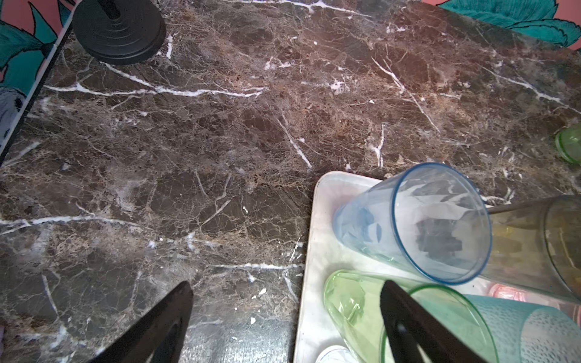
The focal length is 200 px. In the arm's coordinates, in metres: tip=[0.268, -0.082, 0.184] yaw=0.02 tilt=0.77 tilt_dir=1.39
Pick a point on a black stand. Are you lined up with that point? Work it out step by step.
Black stand: at (119, 28)
Where the gripper would land if lowered vertically: (260, 259)
Error right in the image: about -0.201 m
Error up in the image: about 0.283 m
Image right, in the arm's axes = (cos(yaw), sin(yaw)) = (cos(0.02), sin(0.02)) = (1.000, 0.020)
Image up, in the arm's axes = (-sin(yaw), cos(yaw)) = (-0.020, 1.000)
Move = error right * image right + error up * image up = -0.201 * (1.000, 0.020) + 0.283 * (-0.020, 1.000) = (-0.207, 0.279) m
Goal = tip + move = (0.268, -0.082) + (-0.207, 0.279) = (0.061, 0.197) m
Length of the move = sqrt((-0.207)^2 + 0.279^2) = 0.347 m
Lined up (within 0.02 m)? 0.347 >= 0.02, so no
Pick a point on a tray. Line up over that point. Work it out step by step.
Tray: at (329, 257)
Where the gripper would land if lowered vertically: (260, 259)
Error right in the image: about 0.090 m
Error up in the image: about 0.000 m
Image right, in the arm's axes = (cos(yaw), sin(yaw)) = (cos(0.02), sin(0.02)) = (1.000, 0.020)
Image up, in the arm's axes = (-sin(yaw), cos(yaw)) = (-0.020, 1.000)
Move = error right * image right + error up * image up = 0.090 * (1.000, 0.020) + 0.000 * (-0.020, 1.000) = (0.090, 0.002) m
Goal = tip + move = (0.268, -0.082) + (0.090, 0.002) = (0.358, -0.080) m
Length of the move = sqrt(0.090^2 + 0.002^2) = 0.090 m
Lined up to begin with (within 0.02 m)? 0.090 >= 0.02, so no
